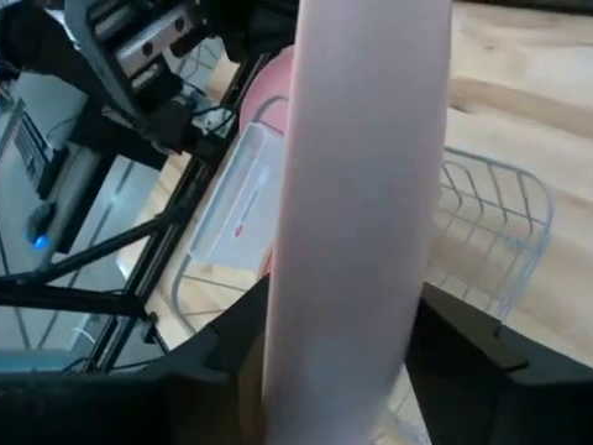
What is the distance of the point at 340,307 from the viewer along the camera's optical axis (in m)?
0.073

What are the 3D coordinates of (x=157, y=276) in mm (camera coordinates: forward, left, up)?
(840, 289, -112)

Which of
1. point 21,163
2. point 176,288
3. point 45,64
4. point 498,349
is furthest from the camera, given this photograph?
point 21,163

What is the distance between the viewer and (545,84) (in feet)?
1.470

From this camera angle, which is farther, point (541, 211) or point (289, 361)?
point (541, 211)

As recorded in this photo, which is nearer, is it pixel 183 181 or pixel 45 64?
pixel 45 64

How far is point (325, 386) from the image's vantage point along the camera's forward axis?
7.6cm

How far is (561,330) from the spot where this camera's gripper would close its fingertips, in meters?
0.375

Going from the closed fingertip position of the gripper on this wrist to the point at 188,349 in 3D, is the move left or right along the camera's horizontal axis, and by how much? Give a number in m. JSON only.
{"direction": "left", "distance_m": 0.031}

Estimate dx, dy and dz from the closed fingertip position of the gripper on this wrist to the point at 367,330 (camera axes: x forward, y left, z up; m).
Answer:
(-0.034, 0.000, -0.001)

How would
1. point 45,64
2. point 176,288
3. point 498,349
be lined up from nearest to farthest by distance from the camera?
point 498,349 < point 45,64 < point 176,288

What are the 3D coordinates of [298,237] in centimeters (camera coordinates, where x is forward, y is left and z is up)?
(7.1, 0.0, -0.3)

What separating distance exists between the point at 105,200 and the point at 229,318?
10.697ft

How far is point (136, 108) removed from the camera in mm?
212

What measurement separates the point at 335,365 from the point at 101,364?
961mm

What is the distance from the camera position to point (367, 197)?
69 mm

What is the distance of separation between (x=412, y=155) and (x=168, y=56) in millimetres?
215

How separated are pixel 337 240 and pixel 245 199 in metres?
0.436

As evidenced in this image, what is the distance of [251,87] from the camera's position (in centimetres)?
78.0

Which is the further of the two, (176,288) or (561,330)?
(176,288)

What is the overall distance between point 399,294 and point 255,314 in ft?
0.092

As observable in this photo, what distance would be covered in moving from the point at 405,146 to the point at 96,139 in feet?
3.425

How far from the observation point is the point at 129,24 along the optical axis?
0.647 ft

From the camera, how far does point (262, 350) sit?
78mm

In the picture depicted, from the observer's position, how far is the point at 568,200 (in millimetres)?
404

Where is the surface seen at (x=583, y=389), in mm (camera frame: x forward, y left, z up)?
(45, -33, -19)

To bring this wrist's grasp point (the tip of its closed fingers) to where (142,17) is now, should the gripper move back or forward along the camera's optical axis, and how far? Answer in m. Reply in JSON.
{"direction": "forward", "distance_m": 0.093}
